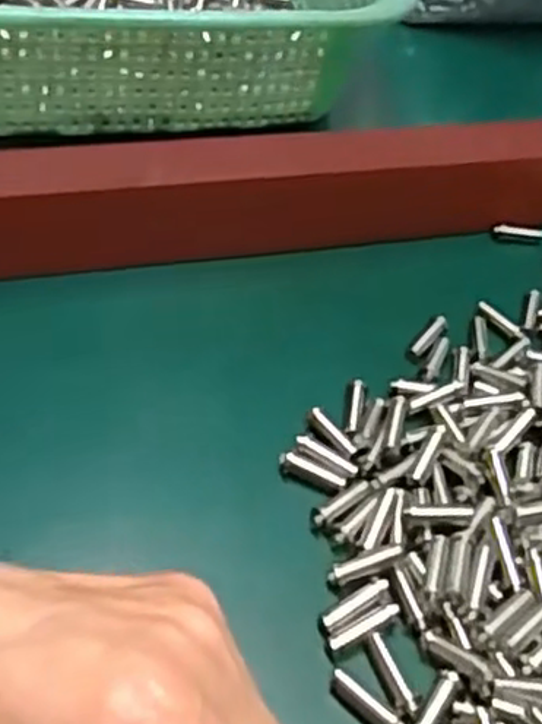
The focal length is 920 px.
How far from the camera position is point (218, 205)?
12.98 inches

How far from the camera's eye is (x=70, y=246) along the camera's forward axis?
0.33 m

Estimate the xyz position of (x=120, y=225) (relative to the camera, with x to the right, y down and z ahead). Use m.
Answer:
(-0.053, -0.049, 0.326)

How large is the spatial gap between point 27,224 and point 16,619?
0.532 ft

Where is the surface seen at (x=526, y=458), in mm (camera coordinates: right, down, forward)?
(81, 29, 292)

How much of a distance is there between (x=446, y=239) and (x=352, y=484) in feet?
0.44

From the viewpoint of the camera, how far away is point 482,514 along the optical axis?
0.27 meters

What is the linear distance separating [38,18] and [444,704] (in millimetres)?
253

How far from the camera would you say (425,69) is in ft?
1.65

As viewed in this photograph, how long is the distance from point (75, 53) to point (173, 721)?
254 millimetres

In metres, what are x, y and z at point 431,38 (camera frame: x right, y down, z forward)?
(0.091, -0.184, 0.498)

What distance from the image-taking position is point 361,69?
1.653 ft

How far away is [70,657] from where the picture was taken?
0.18 metres

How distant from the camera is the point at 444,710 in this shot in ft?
0.79

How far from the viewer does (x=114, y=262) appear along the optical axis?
341mm

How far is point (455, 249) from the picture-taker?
371 millimetres
